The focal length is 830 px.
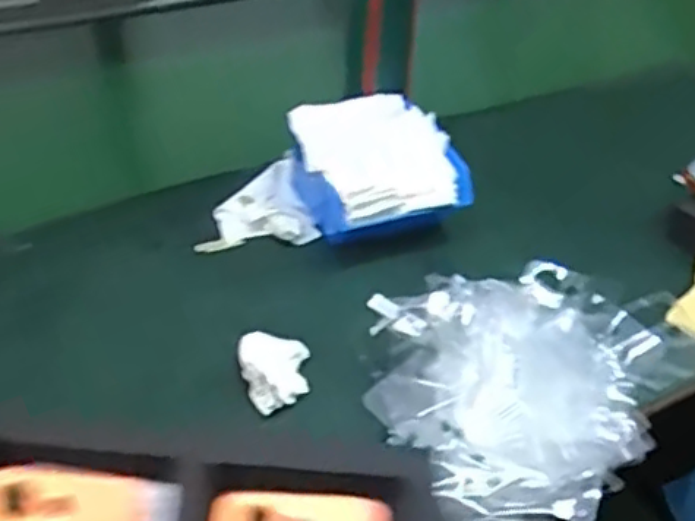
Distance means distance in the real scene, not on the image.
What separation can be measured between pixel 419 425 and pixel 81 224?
329mm

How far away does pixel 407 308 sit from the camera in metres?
0.572

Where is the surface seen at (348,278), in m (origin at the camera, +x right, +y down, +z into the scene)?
(0.001, 0.015, 0.659)

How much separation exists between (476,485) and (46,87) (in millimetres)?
764

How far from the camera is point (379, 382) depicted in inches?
22.47

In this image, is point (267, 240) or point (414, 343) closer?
point (414, 343)

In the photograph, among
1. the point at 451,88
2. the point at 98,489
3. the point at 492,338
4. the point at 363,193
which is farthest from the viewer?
the point at 451,88

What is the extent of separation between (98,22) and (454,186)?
1.887ft

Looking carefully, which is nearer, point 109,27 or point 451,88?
point 109,27

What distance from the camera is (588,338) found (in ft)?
1.905

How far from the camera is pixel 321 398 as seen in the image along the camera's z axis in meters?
0.568

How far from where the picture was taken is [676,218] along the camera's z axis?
0.751 metres

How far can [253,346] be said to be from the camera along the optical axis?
588 millimetres

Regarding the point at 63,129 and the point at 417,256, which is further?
the point at 63,129

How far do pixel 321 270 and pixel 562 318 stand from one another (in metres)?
0.196

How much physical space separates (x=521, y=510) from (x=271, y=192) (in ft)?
1.244

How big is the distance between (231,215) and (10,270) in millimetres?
178

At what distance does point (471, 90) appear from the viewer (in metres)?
1.469

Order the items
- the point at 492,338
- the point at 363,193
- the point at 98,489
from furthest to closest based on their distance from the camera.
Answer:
the point at 363,193 > the point at 492,338 > the point at 98,489

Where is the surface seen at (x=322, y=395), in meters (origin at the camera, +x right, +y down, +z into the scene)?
(-0.017, 0.093, 0.569)

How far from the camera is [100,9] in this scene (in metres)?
1.051

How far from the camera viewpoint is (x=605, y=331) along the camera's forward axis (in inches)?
22.99

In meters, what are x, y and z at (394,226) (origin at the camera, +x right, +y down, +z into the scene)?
(0.039, -0.028, 0.682)
